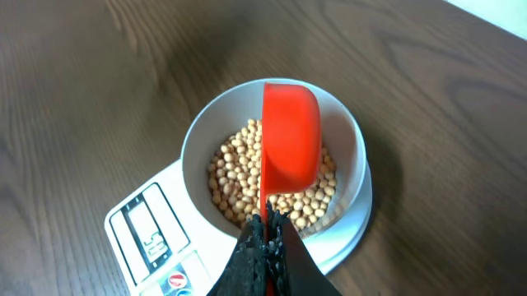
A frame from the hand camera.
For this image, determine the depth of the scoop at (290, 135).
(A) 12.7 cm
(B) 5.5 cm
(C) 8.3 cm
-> (A) 12.7 cm
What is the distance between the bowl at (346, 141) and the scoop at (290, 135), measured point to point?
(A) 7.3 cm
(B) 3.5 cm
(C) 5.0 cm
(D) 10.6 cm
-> (A) 7.3 cm
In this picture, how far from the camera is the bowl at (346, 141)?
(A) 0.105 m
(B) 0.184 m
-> (B) 0.184 m
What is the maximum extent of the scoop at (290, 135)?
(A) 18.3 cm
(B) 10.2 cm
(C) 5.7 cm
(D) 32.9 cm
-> (C) 5.7 cm
